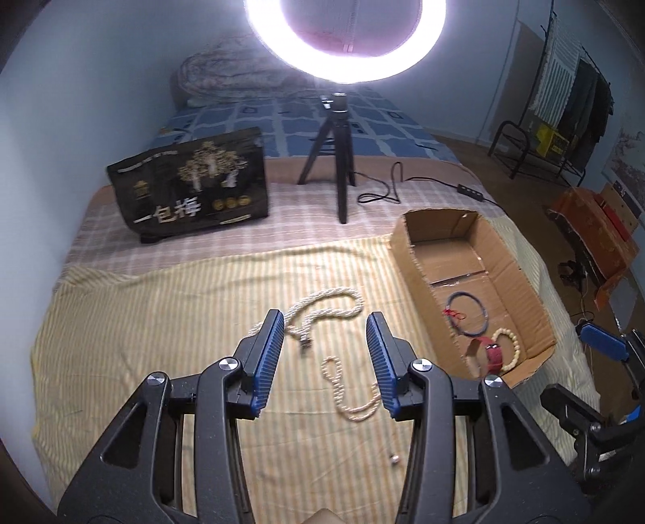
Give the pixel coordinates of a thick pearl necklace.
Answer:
(323, 304)

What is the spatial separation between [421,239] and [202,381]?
36.8 centimetres

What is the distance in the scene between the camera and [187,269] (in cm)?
30.8

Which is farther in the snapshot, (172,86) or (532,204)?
(532,204)

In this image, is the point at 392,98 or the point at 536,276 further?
the point at 392,98

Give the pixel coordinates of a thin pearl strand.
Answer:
[338,392]

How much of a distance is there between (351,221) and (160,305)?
31.5cm

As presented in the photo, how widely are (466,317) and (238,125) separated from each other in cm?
77.8

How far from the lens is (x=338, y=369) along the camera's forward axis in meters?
0.246

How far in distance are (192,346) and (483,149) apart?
235.4 centimetres

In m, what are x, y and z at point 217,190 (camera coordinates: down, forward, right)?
(-0.092, 0.327, -0.152)

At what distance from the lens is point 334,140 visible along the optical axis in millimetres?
346

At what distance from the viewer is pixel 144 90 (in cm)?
52.5

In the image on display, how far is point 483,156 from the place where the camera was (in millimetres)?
1582

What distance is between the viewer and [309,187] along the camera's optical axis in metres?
0.455

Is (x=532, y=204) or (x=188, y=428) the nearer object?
(x=188, y=428)

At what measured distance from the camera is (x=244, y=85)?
82.3 centimetres

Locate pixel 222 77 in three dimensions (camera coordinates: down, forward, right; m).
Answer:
(-0.721, 0.764, -0.411)

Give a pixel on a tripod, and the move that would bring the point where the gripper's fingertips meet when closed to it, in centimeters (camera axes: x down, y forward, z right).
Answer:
[339,177], offset (-15.5, 24.8, 2.6)

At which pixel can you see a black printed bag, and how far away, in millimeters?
[194, 190], 313 millimeters

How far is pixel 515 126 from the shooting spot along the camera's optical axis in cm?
123.6
